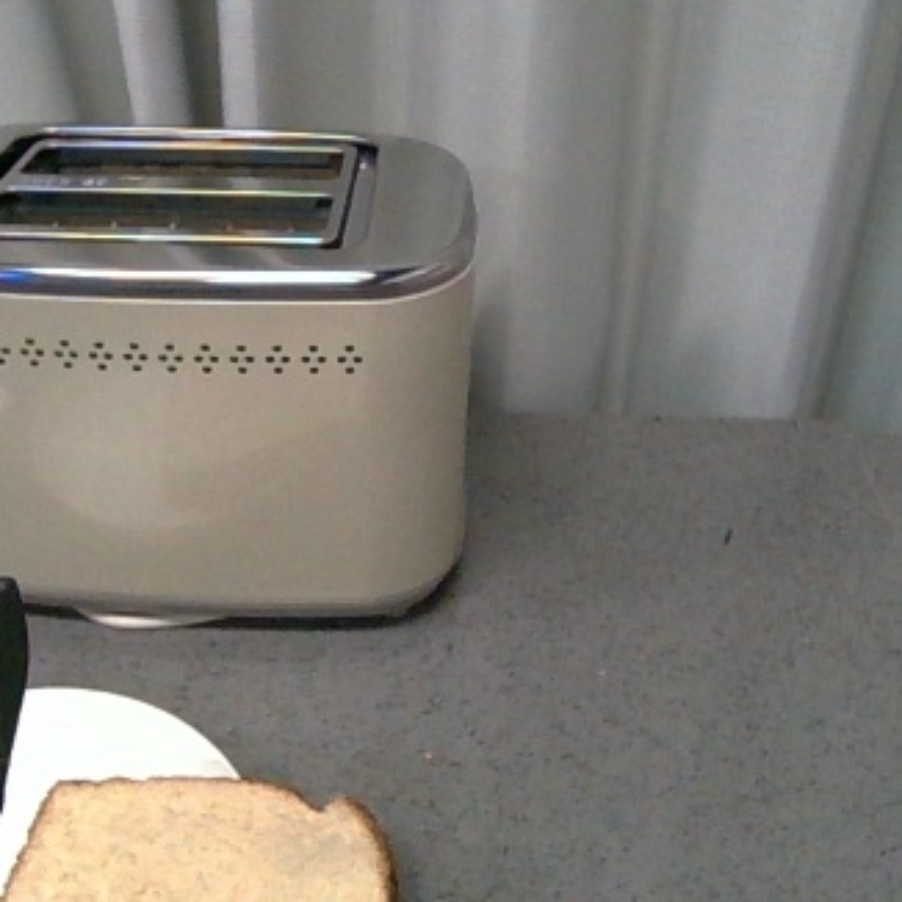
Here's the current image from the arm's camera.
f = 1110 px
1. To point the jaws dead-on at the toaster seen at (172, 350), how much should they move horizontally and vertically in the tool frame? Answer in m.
0.081 to the left / 0.132 down
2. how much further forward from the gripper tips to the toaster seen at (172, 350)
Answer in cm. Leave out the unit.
28.1
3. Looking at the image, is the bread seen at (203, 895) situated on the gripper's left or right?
left
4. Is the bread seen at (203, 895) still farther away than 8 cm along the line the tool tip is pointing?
yes
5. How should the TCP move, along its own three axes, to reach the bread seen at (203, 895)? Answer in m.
0.061 to the left / 0.255 down / 0.143 forward
